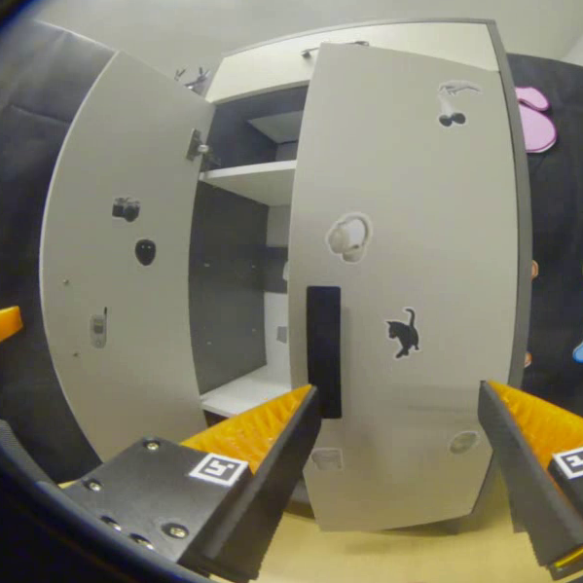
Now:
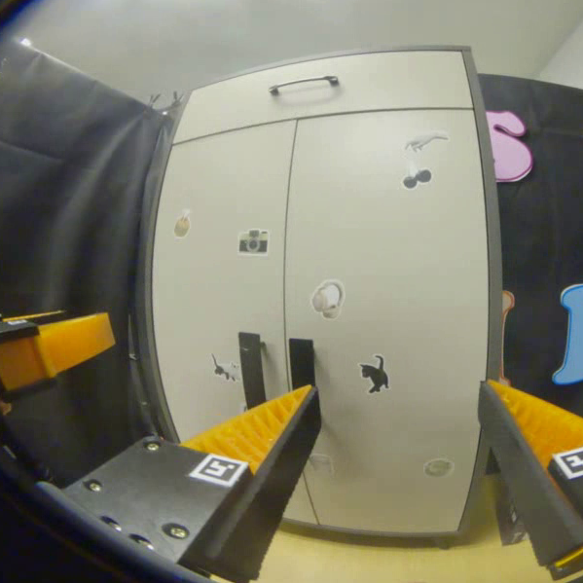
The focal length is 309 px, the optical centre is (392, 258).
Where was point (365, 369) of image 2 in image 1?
[393, 327]
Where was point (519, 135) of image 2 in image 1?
[543, 110]
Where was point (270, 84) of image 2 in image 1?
[301, 49]
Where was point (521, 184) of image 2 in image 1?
[545, 155]
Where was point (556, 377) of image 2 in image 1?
[577, 353]
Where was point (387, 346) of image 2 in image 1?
[416, 302]
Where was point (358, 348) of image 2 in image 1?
[384, 302]
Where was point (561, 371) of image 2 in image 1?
[582, 347]
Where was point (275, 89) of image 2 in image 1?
[307, 52]
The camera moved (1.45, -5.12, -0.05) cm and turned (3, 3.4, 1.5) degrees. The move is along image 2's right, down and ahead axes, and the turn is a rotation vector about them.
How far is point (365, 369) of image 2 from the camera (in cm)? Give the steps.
In image 1: (393, 327)
Lens distortion: too large to triangulate
Depth ≈ 37.8 cm
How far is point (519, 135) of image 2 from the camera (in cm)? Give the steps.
In image 1: (543, 110)
Lens distortion: too large to triangulate
Depth ≈ 72.4 cm
